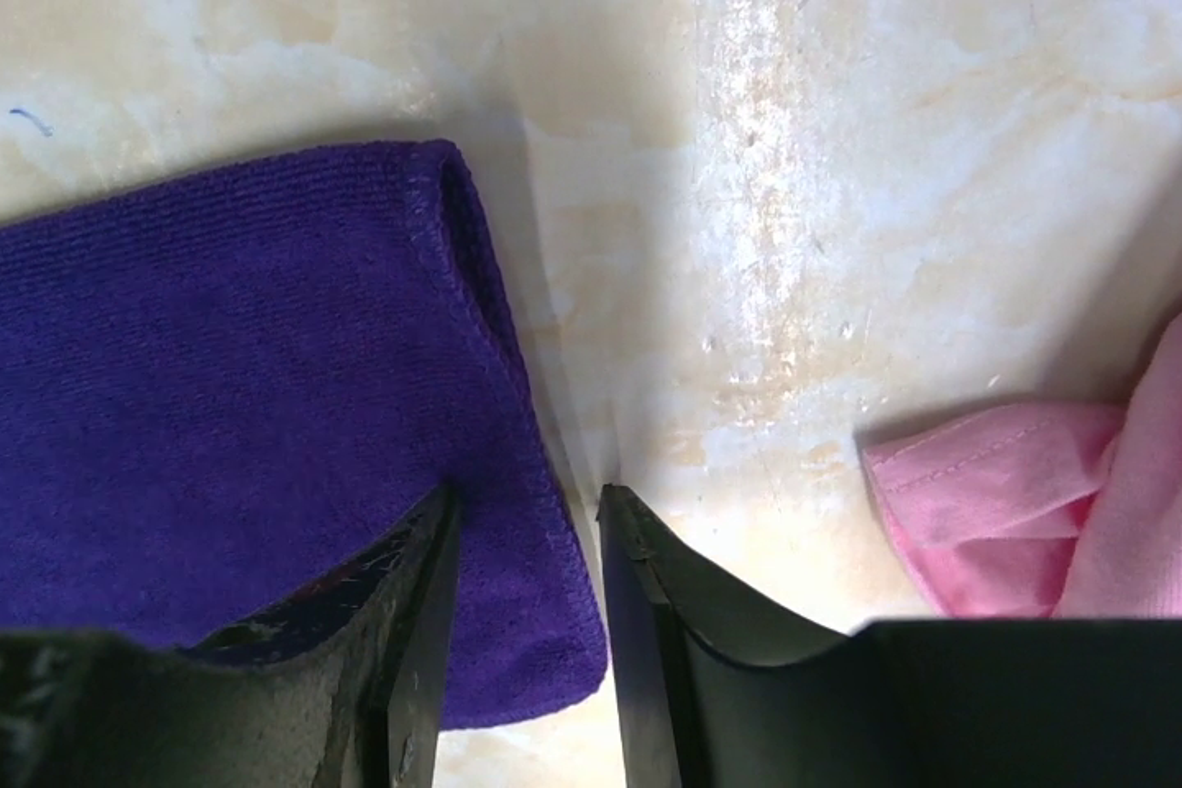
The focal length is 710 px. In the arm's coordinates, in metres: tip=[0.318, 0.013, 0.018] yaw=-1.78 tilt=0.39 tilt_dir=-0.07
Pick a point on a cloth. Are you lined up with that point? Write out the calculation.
Cloth: at (1066, 508)
Spot straight below the gripper: (533, 496)
Error right in the image ≈ 0.098 m
Error up in the image ≈ 0.012 m
Image right, in the arm's axes = (cos(yaw), sin(yaw)) = (cos(-1.78), sin(-1.78)) = (-0.208, -0.978)
Image up, in the arm's axes = (-sin(yaw), cos(yaw)) = (0.978, -0.208)
Move = error right × image right + error up × image up = 0.098 × (-0.208, -0.978) + 0.012 × (0.978, -0.208) = (-0.009, -0.098) m
New position = tip + move = (0.318, 0.013) + (-0.009, -0.098) = (0.309, -0.085) m
Distance to move = √((-0.009)² + (-0.098)²) = 0.098 m
Lined up (within 0.02 m)? 0.098 ≥ 0.02, so no
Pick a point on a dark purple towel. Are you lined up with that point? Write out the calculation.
Dark purple towel: at (181, 373)
Spot straight below the gripper: (533, 496)
Error right in the image ≈ -0.069 m
Error up in the image ≈ 0.027 m
Image right, in the arm's axes = (cos(yaw), sin(yaw)) = (cos(-1.78), sin(-1.78)) = (-0.208, -0.978)
Image up, in the arm's axes = (-sin(yaw), cos(yaw)) = (0.978, -0.208)
Move = error right × image right + error up × image up = -0.069 × (-0.208, -0.978) + 0.027 × (0.978, -0.208) = (0.041, 0.062) m
New position = tip + move = (0.318, 0.013) + (0.041, 0.062) = (0.359, 0.075) m
Distance to move = √(0.041² + 0.062²) = 0.074 m
Lined up (within 0.02 m)? 0.074 ≥ 0.02, so no
